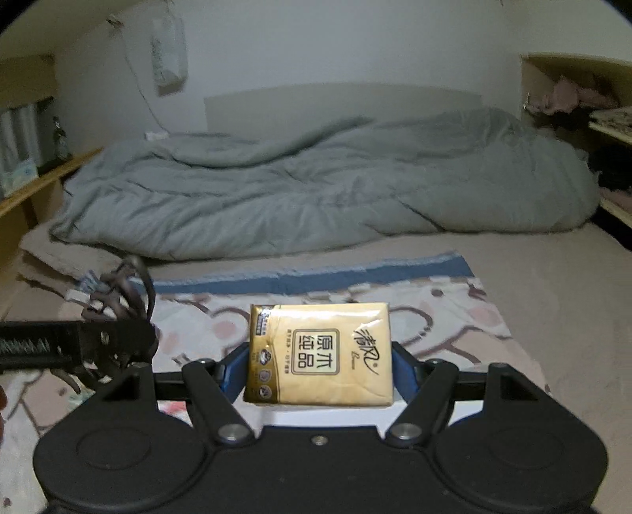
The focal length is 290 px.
So how far away from us is the spot at pixel (164, 349) in this picture (cm)?
45.8cm
So how far away from us is the spot at pixel (542, 340) in this picture (cm)?
41.5cm
So how far away from us is the spot at pixel (121, 259) in this picture (cm)?
70.5cm
So how far away from us is the spot at pixel (438, 267) in this picture (cm)?
59.8cm
